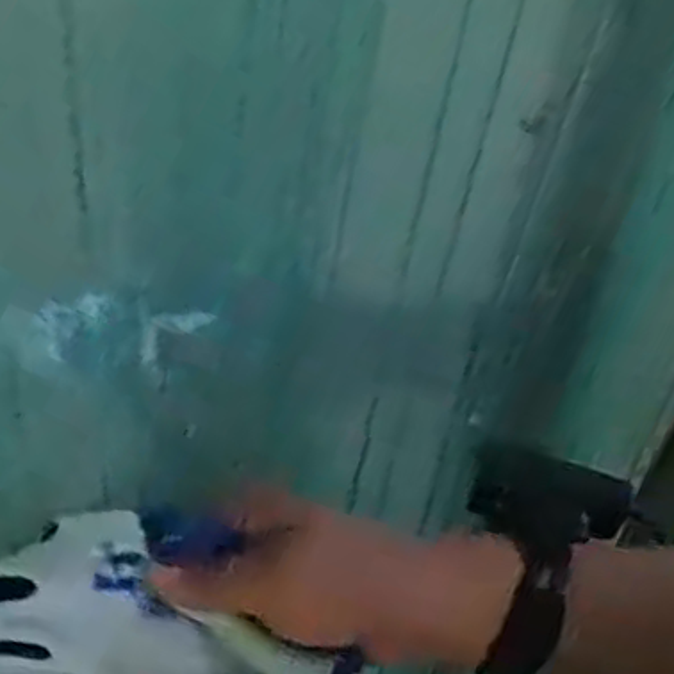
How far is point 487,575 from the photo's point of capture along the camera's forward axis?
43.5 centimetres

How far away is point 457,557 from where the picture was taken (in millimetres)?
437

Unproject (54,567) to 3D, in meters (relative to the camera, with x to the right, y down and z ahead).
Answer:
(-0.113, 0.093, 0.394)

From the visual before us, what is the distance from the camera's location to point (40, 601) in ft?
1.26

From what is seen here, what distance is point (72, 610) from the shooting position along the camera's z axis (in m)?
0.39

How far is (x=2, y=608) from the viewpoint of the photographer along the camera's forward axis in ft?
1.25

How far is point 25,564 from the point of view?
394 mm

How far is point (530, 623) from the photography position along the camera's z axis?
0.43 meters

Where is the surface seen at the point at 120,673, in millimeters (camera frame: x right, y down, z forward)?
(-86, 134, 388)

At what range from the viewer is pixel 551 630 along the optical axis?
0.43 m

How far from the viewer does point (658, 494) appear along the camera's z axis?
1178mm
